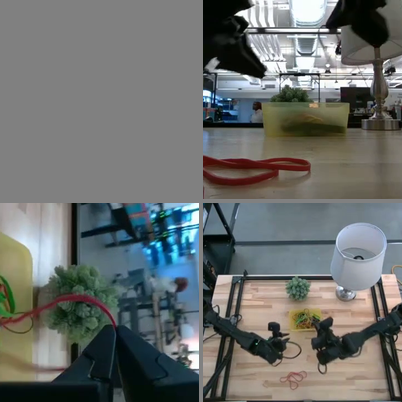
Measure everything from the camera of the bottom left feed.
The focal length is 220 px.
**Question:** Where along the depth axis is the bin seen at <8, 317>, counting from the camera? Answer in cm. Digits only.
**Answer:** 26.1

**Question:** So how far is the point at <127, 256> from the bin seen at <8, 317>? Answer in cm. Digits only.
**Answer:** 384.7

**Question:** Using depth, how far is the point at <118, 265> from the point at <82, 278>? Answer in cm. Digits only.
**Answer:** 353.3

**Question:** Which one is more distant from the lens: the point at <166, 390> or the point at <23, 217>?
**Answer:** point at <23, 217>

